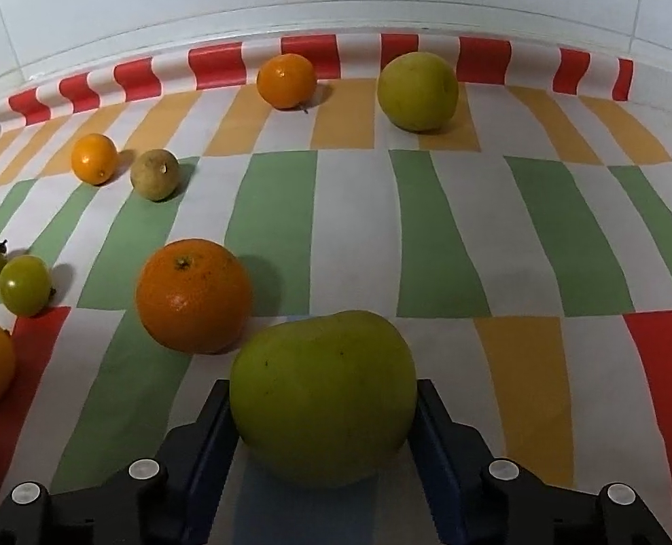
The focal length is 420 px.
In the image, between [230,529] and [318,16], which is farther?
[318,16]

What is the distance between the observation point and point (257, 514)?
107 mm

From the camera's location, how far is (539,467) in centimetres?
11.1

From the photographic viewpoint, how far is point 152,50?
0.29 metres

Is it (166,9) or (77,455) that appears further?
(166,9)

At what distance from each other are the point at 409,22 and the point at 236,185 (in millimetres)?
200

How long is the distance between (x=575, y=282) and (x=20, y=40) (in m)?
0.49

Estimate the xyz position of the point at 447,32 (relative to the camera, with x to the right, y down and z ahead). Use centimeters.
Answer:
(8.6, -18.3, 27.5)

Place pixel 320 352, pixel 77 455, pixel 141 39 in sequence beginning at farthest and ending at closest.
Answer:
1. pixel 141 39
2. pixel 77 455
3. pixel 320 352

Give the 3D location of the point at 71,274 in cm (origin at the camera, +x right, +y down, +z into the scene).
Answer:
(-13.1, 0.1, 17.8)

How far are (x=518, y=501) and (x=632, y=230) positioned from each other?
0.18m

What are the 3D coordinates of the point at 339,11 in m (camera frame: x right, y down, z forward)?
(0.004, -0.205, 0.282)

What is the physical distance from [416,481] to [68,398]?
13.0cm

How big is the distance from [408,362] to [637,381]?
10.3cm

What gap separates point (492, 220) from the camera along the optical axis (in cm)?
18.8

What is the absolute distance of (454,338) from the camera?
0.15 metres

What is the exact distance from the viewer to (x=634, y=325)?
0.14 m

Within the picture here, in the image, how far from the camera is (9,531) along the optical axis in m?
0.05

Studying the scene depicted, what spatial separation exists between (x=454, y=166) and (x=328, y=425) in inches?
6.83

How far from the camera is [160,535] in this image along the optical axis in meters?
0.06

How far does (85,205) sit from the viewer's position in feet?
0.71

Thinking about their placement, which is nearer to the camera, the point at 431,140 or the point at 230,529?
the point at 230,529

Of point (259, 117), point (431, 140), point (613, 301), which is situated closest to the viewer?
point (613, 301)
